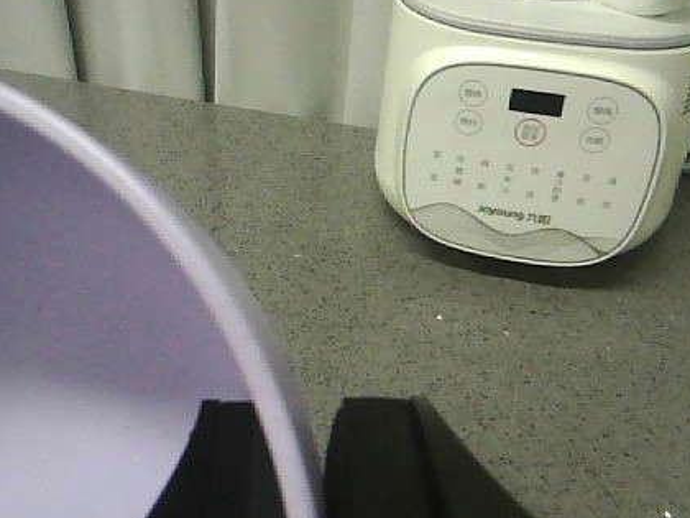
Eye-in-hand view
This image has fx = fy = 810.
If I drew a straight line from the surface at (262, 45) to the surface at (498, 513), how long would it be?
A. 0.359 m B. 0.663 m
B. 0.663 m
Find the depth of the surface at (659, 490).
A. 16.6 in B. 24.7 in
A. 16.6 in
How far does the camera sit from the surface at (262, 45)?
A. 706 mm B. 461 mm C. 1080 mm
A. 706 mm
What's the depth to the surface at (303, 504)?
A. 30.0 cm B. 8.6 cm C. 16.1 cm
B. 8.6 cm
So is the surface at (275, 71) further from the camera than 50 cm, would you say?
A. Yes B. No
A. Yes
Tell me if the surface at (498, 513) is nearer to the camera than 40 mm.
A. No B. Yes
A. No
